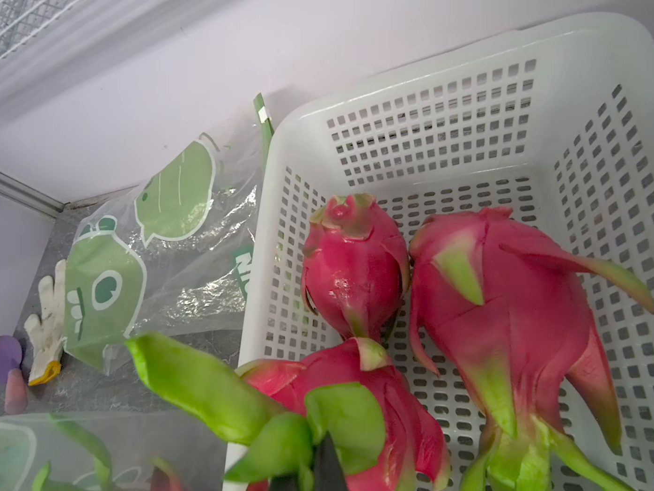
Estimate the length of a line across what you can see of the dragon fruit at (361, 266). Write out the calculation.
True size: about 7.7 cm
Edges: (304, 262), (409, 270)
Size in the image = sqrt((409 - 304)^2 + (270 - 262)^2) = 105 px
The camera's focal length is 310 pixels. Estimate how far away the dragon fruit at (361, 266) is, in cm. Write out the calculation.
Distance from the camera = focal length * true size / size in the image = 310 * 7.7 / 105 = 22.7 cm
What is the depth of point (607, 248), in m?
0.213
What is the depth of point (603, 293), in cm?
21.0
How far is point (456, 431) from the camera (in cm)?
24.6
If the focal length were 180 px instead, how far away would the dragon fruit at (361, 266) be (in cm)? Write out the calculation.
Distance from the camera = focal length * true size / size in the image = 180 * 7.7 / 105 = 13.2 cm
